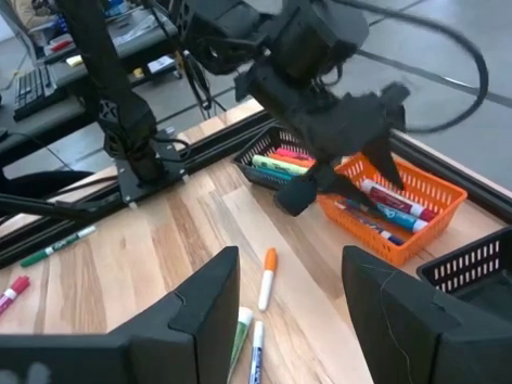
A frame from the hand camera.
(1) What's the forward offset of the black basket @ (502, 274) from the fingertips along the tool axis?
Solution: 0.213 metres
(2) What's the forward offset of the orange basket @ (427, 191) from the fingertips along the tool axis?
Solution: 0.309 metres
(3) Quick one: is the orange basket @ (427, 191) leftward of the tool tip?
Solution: no
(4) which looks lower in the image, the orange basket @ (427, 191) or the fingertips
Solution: the fingertips
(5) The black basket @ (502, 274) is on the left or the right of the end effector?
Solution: right
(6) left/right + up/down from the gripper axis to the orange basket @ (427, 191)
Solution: right by 0.199 metres, then down by 0.090 metres
